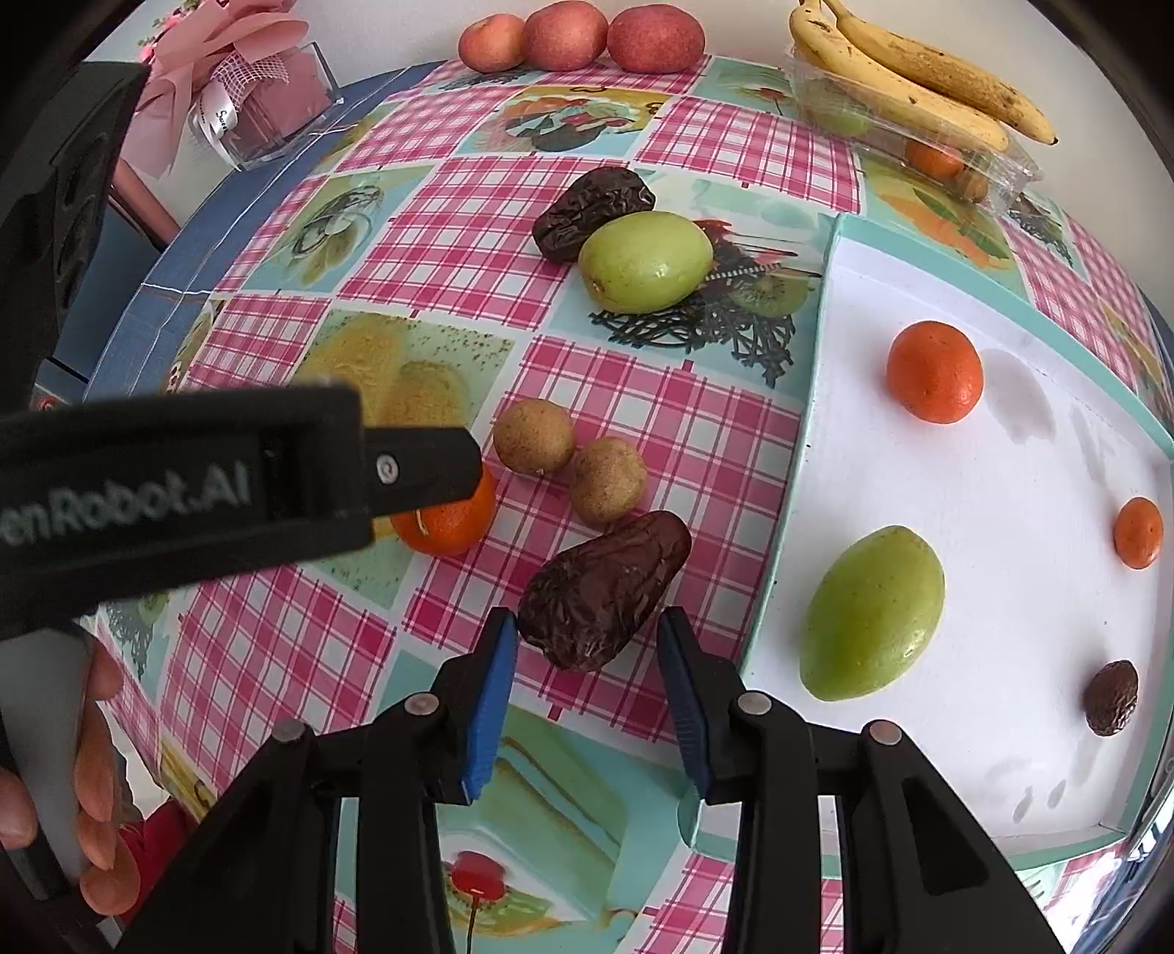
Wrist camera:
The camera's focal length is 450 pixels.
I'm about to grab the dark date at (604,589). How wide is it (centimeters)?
2.9cm
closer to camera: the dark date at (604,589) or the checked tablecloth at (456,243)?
the dark date
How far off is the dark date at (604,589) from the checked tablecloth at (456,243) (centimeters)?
18.5cm
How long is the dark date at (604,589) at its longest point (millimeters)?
54mm
